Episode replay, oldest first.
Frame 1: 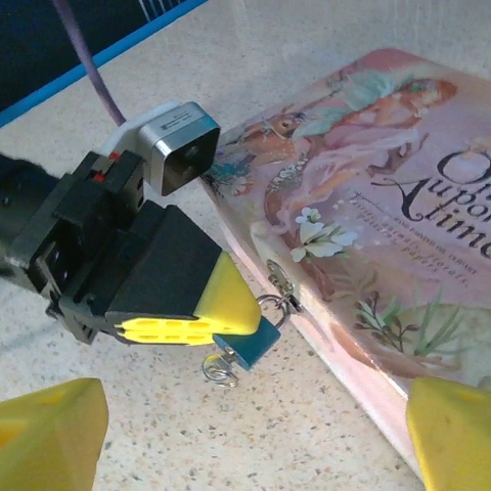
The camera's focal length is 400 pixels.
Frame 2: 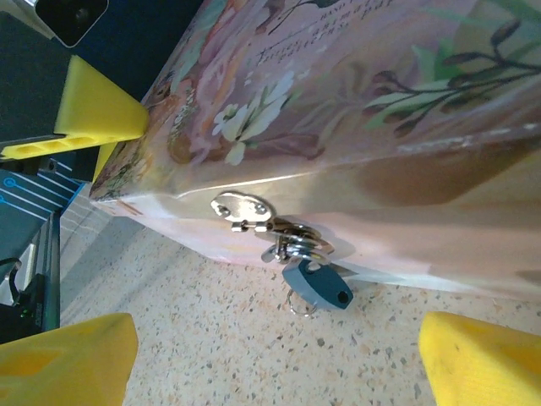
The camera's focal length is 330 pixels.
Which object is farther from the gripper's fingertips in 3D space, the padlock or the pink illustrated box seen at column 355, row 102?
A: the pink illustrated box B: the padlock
A

